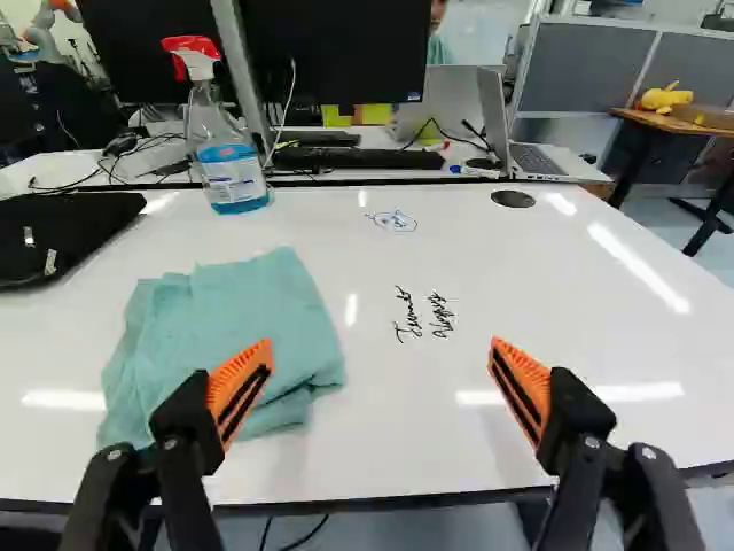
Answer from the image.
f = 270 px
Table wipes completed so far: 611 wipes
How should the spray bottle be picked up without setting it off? Grip the body, avoiding the trigger.
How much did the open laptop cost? The photo doesn't show what the laptop cost, so I can't tell.
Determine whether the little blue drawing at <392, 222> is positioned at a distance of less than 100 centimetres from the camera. Yes
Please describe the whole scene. A glossy white table holds a folded teal cloth, a spray bottle with blue liquid, and some marker writing and a small blue drawing. Two gripper fingers with orange tips reach in from the front. Behind are monitors, laptops, cables and grey partitions, with a yellow toy on a wooden table at the right.
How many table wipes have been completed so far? So far, 611 wipes have been completed.
